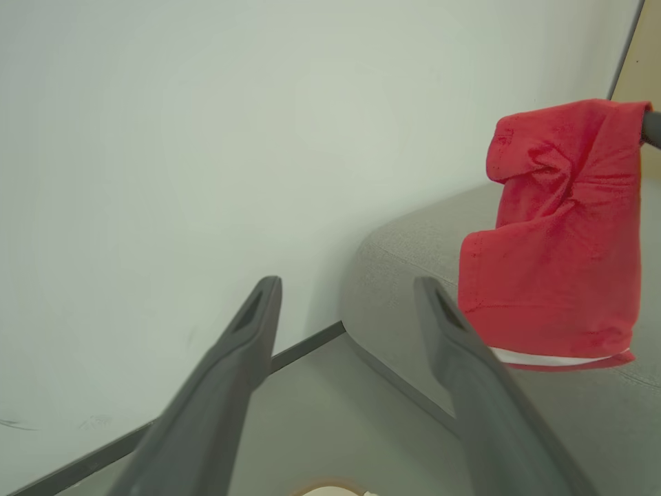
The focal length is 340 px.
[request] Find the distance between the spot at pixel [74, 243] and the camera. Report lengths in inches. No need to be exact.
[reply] 16 inches, roughly.
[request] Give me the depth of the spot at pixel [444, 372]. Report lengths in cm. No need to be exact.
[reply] About 8 centimetres.
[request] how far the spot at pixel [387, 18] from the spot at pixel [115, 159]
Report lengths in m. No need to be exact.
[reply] ~0.47 metres
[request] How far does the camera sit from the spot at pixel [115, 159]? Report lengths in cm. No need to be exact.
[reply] About 40 centimetres.
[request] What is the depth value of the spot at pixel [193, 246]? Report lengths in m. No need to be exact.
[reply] Roughly 0.51 metres.
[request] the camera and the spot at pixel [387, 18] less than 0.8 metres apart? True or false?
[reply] true
